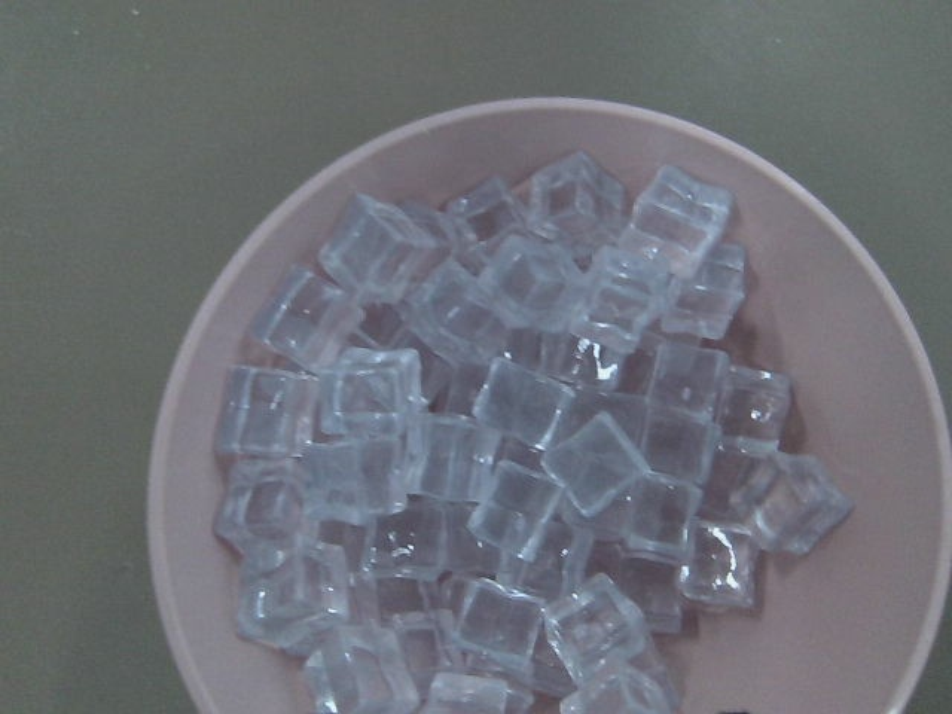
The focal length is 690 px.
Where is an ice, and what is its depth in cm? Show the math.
Pixel: (305, 323)
Edge pixels: (282, 354), (332, 284)
Size in pixels = sqrt((332 - 282)**2 + (354 - 284)**2) = 86 px
Actual size ~ 2.2 cm
Depth = focal length * actual size / size in pixels = 690 * 2.2 / 86 = 17.7 cm
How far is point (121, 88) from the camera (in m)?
0.275
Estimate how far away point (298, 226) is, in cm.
16.7
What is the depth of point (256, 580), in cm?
17.5
